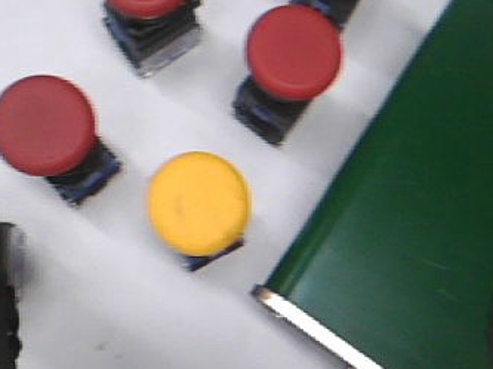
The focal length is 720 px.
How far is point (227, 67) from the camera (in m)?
0.352
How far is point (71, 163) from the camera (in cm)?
26.4
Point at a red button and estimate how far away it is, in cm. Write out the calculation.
Location: (43, 119)
Endpoints: (43, 76), (43, 175)
Size in pixels = 175 - 76 = 99 px
Real size: about 3.7 cm
Distance = focal length * real size / size in pixels = 720 * 3.7 / 99 = 26.9 cm
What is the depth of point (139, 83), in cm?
34.8
